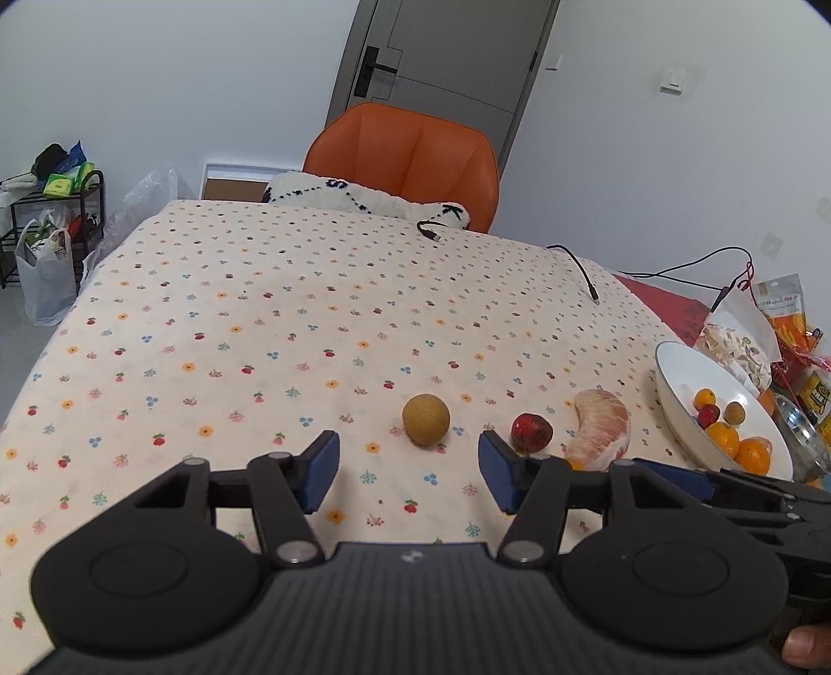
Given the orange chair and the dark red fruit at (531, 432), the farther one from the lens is the orange chair.
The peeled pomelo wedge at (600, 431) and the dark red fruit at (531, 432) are 63 mm apart.
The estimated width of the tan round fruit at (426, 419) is 26 mm.
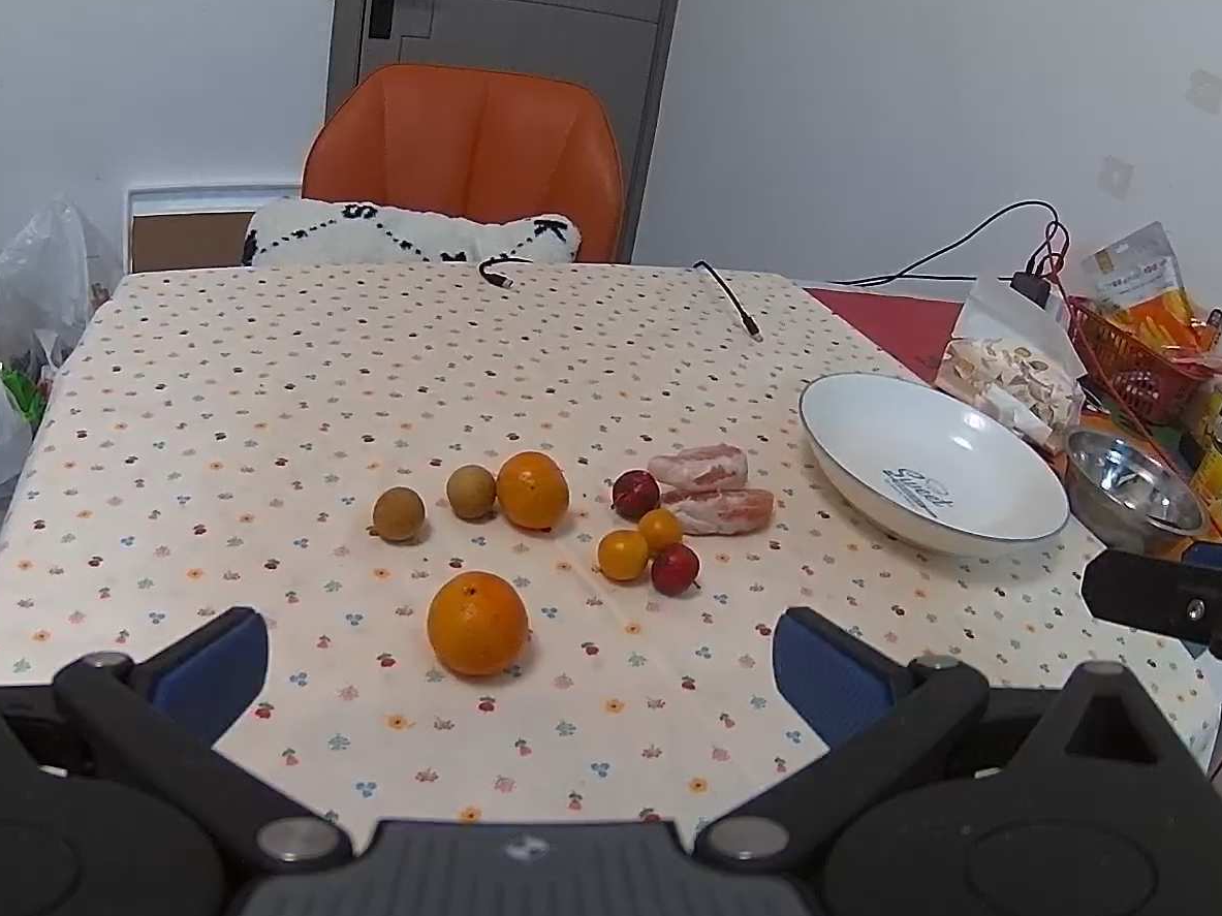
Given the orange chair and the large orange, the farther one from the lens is the orange chair.
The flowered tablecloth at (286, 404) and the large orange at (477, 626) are 240 mm apart.
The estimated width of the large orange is 42 mm.
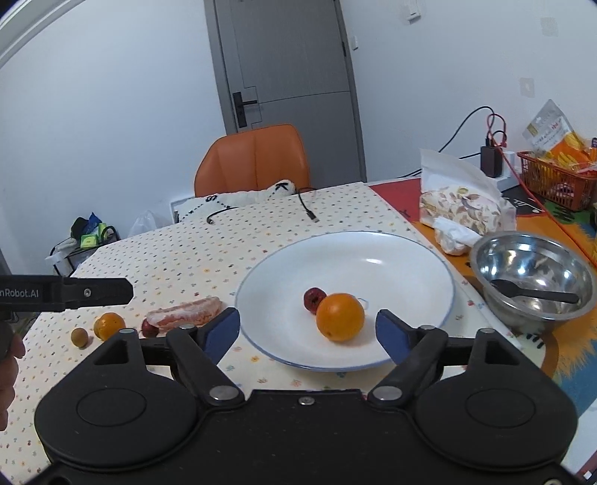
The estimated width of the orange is 44 mm.
